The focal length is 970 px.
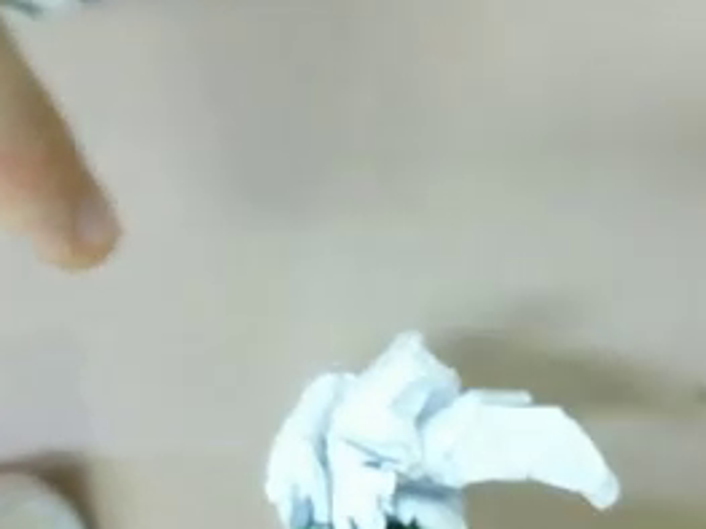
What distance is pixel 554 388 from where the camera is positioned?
0.186 metres

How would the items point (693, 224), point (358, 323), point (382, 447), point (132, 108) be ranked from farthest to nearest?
point (132, 108) > point (358, 323) > point (693, 224) > point (382, 447)

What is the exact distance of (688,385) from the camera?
176 millimetres

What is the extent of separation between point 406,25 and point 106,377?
0.349ft

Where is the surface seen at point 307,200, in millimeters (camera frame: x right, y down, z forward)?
(-10, -14, 206)

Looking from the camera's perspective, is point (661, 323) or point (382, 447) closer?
point (382, 447)

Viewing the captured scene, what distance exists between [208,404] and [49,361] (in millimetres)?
46

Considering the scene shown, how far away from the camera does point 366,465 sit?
142mm

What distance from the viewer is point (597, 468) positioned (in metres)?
0.156

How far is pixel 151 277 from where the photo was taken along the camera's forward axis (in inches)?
8.72

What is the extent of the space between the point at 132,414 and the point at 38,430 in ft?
0.099

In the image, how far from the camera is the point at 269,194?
0.210 meters

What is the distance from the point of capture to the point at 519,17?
189 millimetres

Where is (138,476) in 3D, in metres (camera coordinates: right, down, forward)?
(-0.050, 0.049, 0.223)

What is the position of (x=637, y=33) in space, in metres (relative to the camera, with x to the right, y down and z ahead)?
(0.054, -0.045, 0.180)

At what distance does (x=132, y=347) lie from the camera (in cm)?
22.4

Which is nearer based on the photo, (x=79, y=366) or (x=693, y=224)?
(x=693, y=224)

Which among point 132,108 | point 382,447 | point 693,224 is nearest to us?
point 382,447

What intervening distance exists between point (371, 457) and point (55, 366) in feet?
0.386

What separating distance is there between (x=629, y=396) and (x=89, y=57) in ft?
0.478

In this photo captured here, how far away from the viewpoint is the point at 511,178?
7.45 inches

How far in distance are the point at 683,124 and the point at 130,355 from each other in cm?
13.2

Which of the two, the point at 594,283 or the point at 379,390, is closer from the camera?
the point at 379,390
